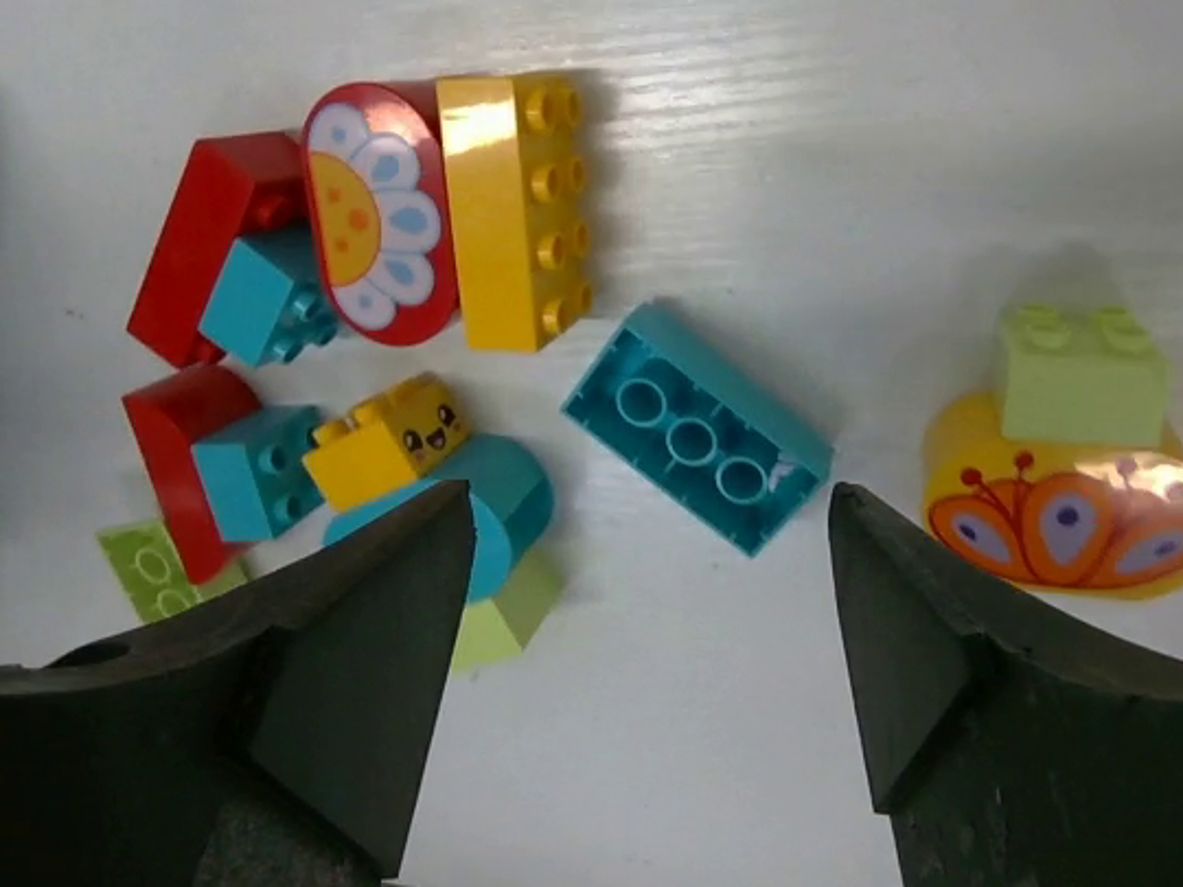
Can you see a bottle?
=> Nope
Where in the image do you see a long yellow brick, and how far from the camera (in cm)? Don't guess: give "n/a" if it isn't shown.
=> [513, 209], 19.6cm
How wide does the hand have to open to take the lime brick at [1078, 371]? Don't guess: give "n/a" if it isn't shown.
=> 3.3cm
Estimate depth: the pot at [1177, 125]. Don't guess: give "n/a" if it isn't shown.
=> n/a
